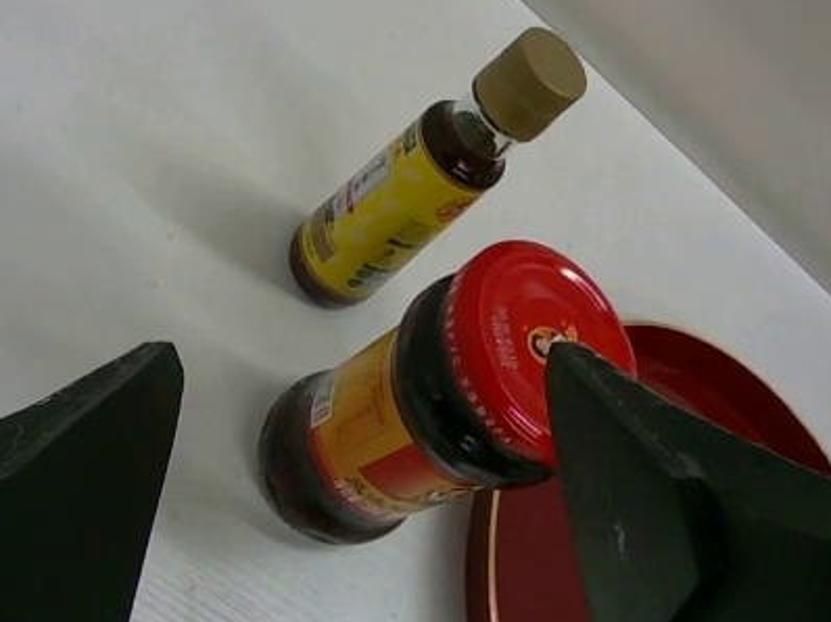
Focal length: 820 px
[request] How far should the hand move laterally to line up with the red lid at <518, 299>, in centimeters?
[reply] Right: 4.2 centimeters
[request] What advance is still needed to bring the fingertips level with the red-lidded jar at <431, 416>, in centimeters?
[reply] Roughly 2.9 centimeters
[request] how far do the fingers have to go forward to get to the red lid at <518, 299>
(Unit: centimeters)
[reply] Roughly 5.5 centimeters
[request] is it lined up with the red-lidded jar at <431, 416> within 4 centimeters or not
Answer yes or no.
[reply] No
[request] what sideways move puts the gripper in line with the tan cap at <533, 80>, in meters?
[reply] Right: 0.051 meters
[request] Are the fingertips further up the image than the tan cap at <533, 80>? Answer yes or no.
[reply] No
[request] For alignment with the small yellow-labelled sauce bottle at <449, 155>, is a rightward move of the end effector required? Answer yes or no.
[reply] Yes
